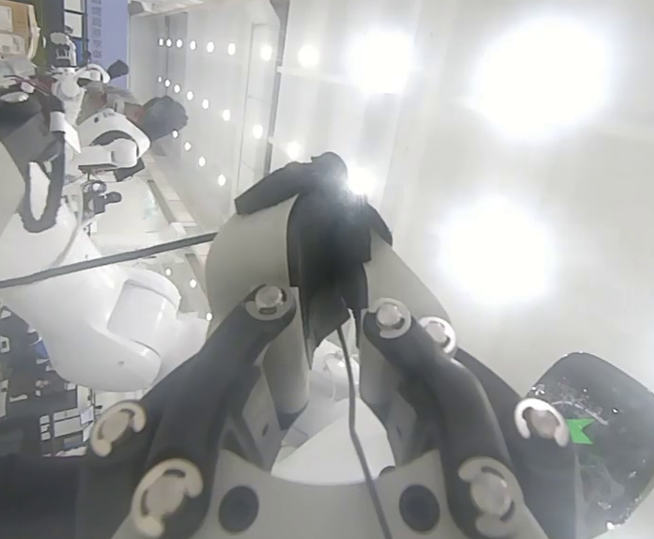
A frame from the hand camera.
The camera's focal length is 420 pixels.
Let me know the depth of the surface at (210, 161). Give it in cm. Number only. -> 709.5
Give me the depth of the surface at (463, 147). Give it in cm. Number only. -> 453.1
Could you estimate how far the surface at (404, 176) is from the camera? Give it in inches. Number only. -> 202.1
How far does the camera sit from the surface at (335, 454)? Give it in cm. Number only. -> 41.9
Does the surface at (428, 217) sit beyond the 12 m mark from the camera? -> Nope.
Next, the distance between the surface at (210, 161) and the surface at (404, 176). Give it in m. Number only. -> 3.656
